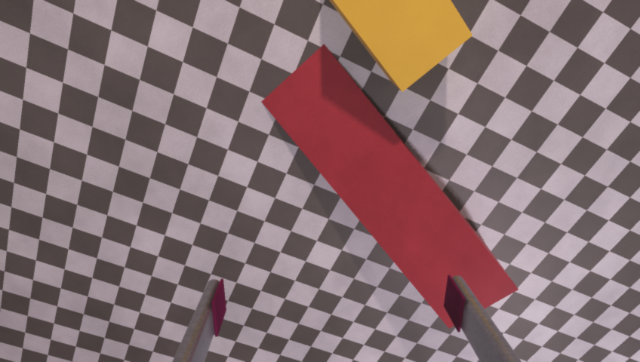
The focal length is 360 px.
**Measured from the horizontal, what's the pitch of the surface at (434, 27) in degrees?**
0°

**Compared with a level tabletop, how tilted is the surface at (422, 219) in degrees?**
15°

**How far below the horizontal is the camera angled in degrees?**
65°

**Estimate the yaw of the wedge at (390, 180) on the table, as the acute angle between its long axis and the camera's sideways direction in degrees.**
49°

